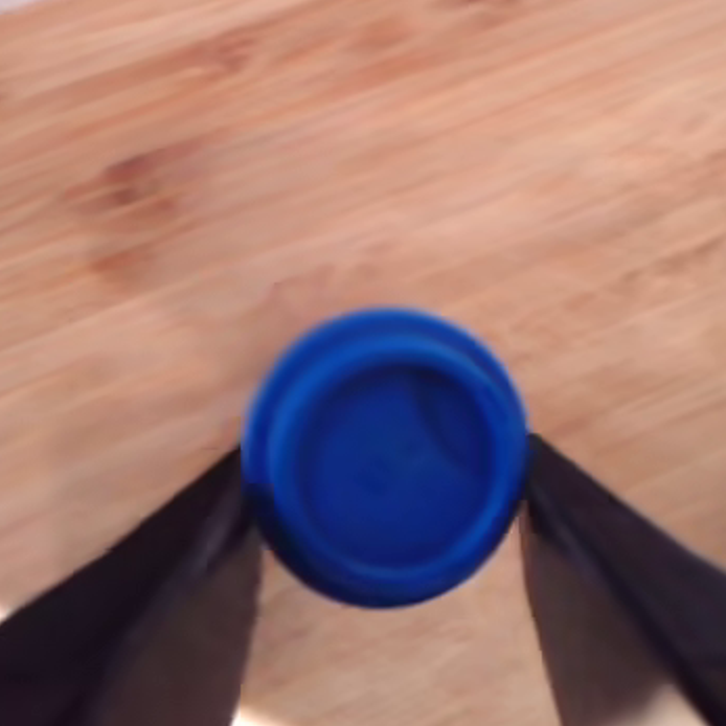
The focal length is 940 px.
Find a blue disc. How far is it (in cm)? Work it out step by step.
Location: (386, 438)
Edges: (384, 310), (384, 605)
Size in pixels = 605 − 310 = 295 px
Actual size ≈ 3.7 cm
Distance = focal length × actual size / size in pixels = 940 × 3.7 / 295 = 11.8 cm
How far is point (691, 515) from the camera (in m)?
0.17
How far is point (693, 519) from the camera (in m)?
0.17
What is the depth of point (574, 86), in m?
0.16
